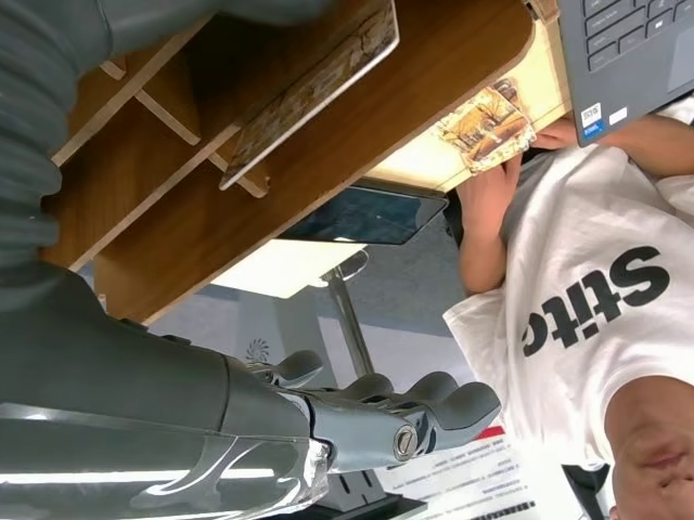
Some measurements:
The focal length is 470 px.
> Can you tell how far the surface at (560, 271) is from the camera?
It's 71.5 cm away.
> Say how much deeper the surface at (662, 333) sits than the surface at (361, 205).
I'd say 19.7 cm.
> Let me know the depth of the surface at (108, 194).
Estimated at 17.7 cm.
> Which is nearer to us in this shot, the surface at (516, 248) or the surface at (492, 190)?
I'd say the surface at (492, 190).
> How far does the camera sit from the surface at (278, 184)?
Depth: 16.9 cm.
